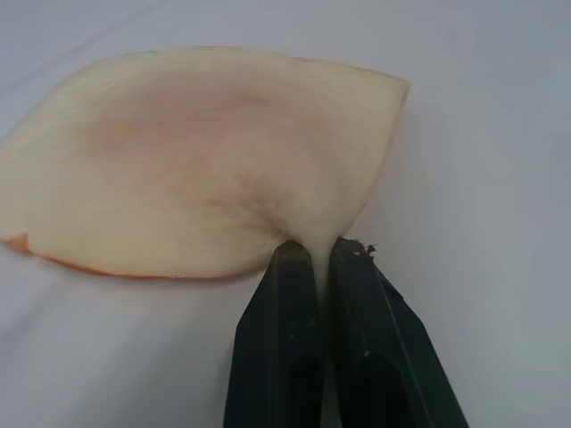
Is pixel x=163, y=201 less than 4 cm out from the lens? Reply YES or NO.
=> NO
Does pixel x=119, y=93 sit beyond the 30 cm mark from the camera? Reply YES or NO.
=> NO
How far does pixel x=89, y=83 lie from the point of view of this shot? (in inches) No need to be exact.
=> Approx. 5 in
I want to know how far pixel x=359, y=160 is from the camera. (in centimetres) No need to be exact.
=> Approx. 10 cm
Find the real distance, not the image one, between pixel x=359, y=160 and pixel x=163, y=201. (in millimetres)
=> Approx. 57 mm
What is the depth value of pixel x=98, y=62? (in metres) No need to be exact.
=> Approx. 0.15 m
